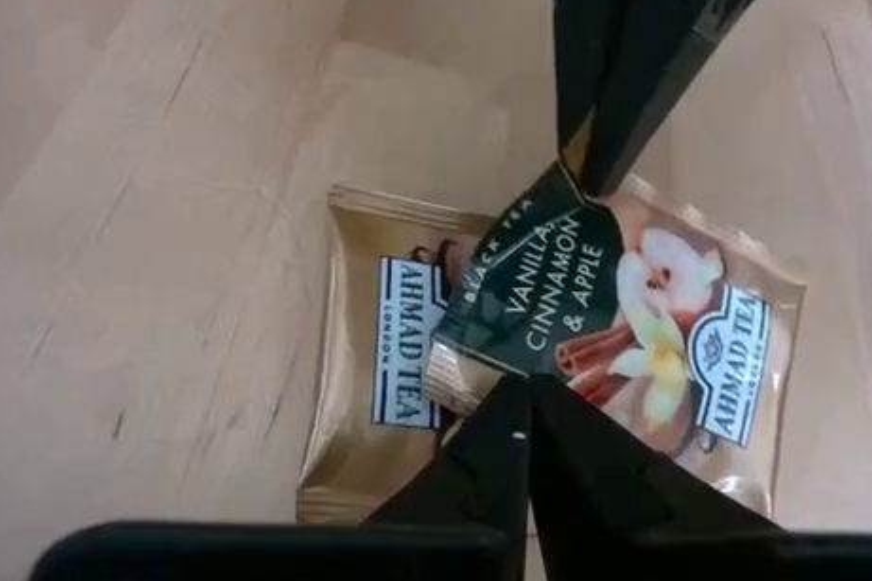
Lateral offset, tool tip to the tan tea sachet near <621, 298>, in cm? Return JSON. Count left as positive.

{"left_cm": -2.4}

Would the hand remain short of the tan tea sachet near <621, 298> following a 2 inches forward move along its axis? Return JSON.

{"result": false}

